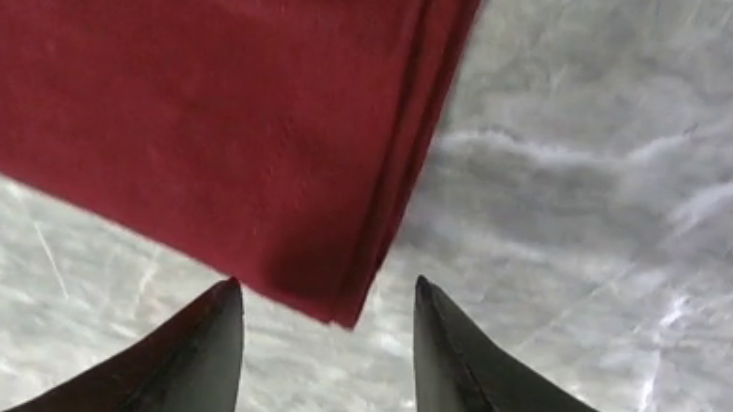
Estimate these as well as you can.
L/R of the cloth at (183, 15) w.r.t. gripper	left
fingertip plane to the cloth at (183, 15)	1.4 in
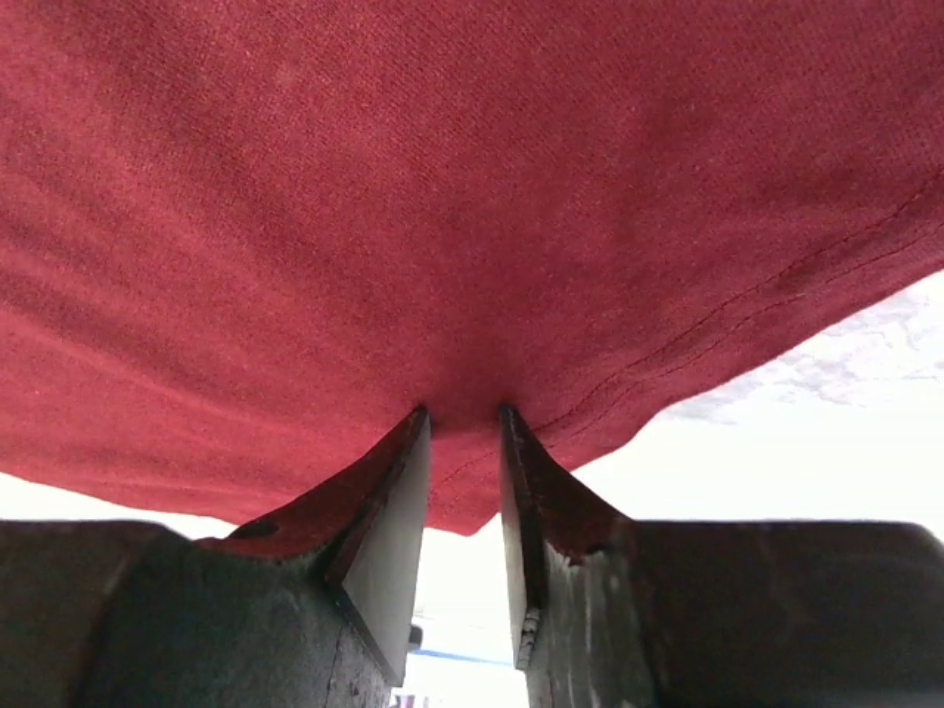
L/R of the cloth at (297, 221) w.r.t. gripper	left
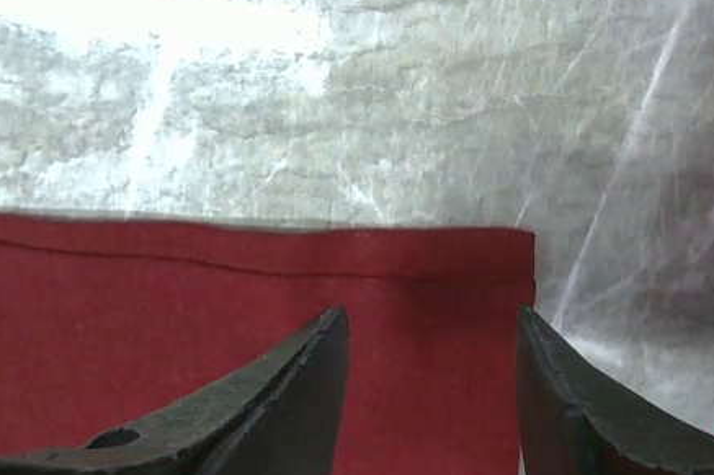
L/R of the cloth at (62, 330) w.r.t. gripper	left
